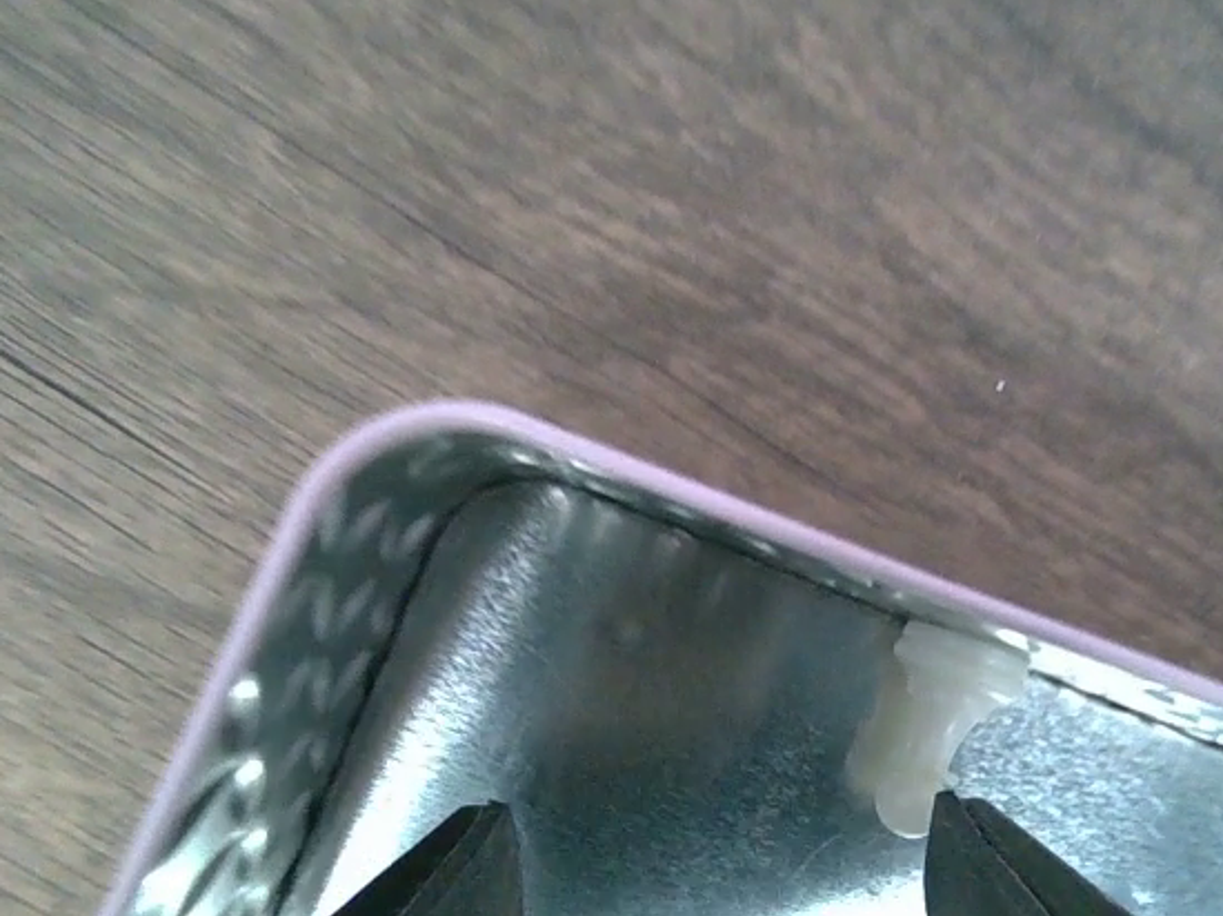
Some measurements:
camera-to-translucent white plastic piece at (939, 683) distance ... 4.0 in
